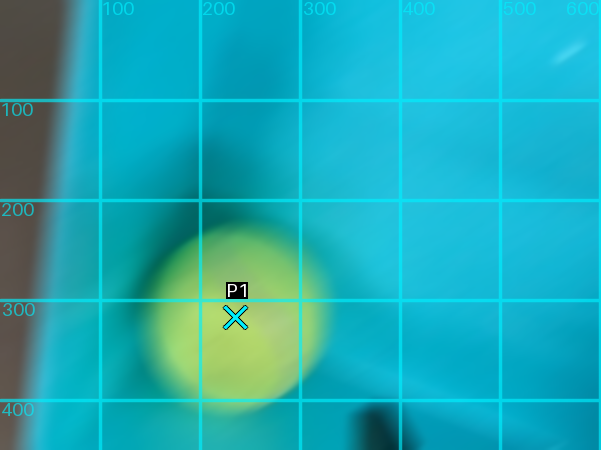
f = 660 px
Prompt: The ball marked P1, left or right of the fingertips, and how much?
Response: Right 1.9 centimetres

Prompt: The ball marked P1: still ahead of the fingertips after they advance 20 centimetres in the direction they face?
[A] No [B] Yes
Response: [A] No

